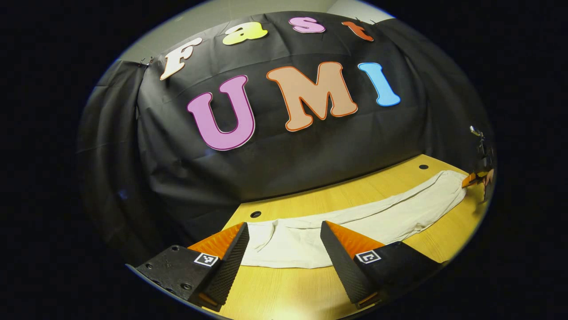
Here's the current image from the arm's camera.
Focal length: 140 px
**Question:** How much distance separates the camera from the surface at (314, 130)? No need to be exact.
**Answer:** Estimated at 0.52 m.

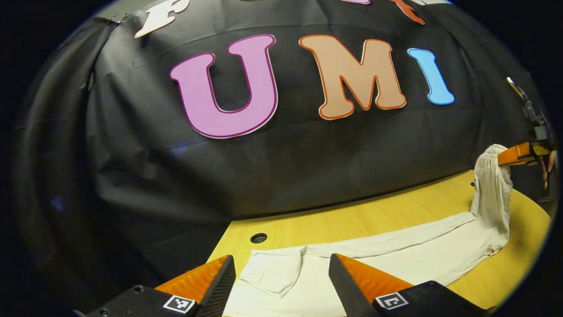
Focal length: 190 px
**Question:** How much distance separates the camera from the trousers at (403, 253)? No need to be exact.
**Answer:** Estimated at 0.28 m.

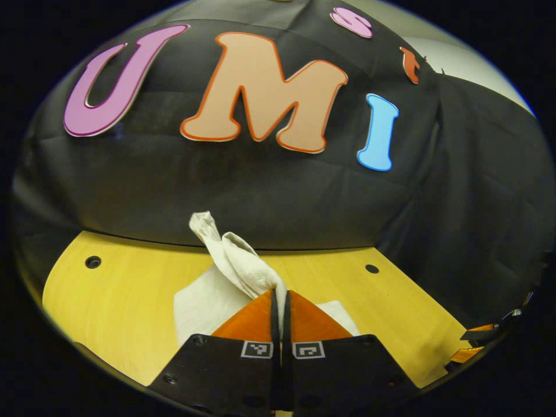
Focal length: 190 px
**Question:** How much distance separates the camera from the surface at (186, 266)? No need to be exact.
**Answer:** Estimated at 0.39 m.

